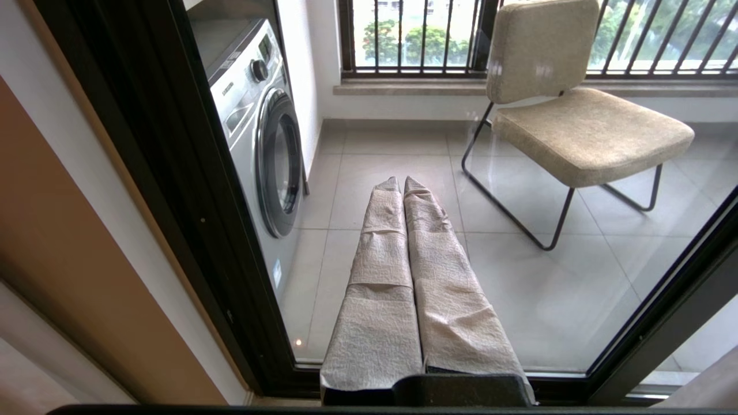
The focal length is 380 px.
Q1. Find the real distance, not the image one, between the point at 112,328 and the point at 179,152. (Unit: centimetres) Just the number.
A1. 36.3

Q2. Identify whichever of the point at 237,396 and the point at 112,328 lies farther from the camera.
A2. point at 237,396

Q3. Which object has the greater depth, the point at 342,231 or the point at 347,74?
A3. point at 347,74

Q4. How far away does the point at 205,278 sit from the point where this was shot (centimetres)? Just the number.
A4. 72.6

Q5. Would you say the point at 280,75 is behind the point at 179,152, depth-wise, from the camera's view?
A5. Yep

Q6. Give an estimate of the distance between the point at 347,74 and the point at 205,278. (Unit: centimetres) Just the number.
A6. 154.9

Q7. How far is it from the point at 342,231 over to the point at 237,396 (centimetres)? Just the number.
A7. 75.4

